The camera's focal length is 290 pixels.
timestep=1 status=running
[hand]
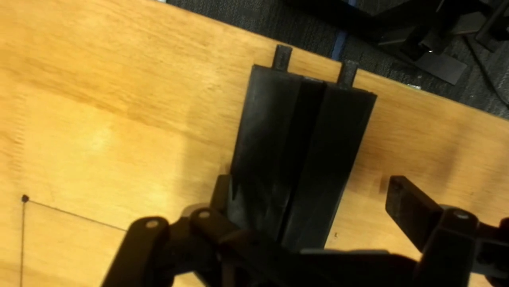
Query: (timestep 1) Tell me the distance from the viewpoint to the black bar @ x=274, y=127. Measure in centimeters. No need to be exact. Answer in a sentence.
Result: The depth of the black bar @ x=274, y=127 is 16 centimetres.
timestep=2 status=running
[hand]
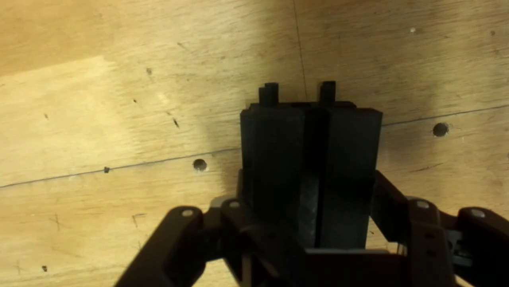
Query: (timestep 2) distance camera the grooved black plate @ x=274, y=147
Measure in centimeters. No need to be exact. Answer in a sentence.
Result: Seen from the camera, the grooved black plate @ x=274, y=147 lies at a depth of 14 centimetres.
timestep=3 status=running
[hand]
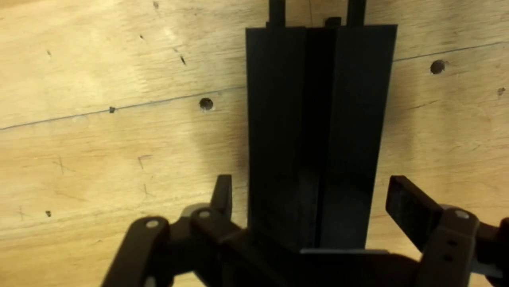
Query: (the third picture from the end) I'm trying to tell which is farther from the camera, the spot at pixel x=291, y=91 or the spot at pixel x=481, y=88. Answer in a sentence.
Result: For the spot at pixel x=291, y=91 versus the spot at pixel x=481, y=88, the deeper object is the spot at pixel x=481, y=88.
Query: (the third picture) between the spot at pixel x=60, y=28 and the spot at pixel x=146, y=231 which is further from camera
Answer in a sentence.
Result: For the spot at pixel x=60, y=28 versus the spot at pixel x=146, y=231, the deeper object is the spot at pixel x=60, y=28.
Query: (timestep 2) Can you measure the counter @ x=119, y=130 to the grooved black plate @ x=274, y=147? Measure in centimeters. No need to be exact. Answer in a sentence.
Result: The distance from the counter @ x=119, y=130 to the grooved black plate @ x=274, y=147 is 13 centimetres.
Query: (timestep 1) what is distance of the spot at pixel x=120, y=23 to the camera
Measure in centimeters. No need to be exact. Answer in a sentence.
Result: The photo places the spot at pixel x=120, y=23 at a depth of 16 centimetres.
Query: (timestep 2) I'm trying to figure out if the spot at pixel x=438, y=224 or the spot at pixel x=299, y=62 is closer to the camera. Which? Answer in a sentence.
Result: Between the spot at pixel x=438, y=224 and the spot at pixel x=299, y=62, the one closer to the camera is the spot at pixel x=438, y=224.
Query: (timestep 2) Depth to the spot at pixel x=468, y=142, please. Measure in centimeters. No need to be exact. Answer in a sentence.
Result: The range from the camera to the spot at pixel x=468, y=142 is 19 centimetres.
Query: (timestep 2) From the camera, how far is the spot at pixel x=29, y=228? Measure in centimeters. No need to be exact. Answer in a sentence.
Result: Measured from the camera, the spot at pixel x=29, y=228 is 24 centimetres away.
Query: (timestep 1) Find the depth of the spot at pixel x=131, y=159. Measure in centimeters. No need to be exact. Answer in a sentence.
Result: From the lens, the spot at pixel x=131, y=159 is about 18 centimetres away.
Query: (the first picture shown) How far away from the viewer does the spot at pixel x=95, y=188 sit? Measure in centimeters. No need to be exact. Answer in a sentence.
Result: The estimated depth of the spot at pixel x=95, y=188 from the camera is 19 centimetres.
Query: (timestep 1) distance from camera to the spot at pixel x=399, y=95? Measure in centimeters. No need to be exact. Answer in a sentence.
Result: Seen from the camera, the spot at pixel x=399, y=95 lies at a depth of 16 centimetres.
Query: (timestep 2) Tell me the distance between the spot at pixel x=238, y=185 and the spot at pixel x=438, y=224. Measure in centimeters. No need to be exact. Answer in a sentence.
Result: The real-world distance between the spot at pixel x=238, y=185 and the spot at pixel x=438, y=224 is approximately 8 centimetres.
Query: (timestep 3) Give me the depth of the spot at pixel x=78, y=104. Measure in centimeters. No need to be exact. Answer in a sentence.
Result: The camera depth at the spot at pixel x=78, y=104 is 21 centimetres.
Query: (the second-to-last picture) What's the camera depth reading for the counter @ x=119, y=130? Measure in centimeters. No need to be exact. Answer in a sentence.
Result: The camera depth at the counter @ x=119, y=130 is 20 centimetres.
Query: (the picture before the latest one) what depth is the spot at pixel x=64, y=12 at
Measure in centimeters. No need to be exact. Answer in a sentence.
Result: Along the camera's viewing axis, the spot at pixel x=64, y=12 is 18 centimetres out.
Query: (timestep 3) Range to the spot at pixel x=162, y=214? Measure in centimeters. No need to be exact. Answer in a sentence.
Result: The camera sees the spot at pixel x=162, y=214 at a depth of 25 centimetres.
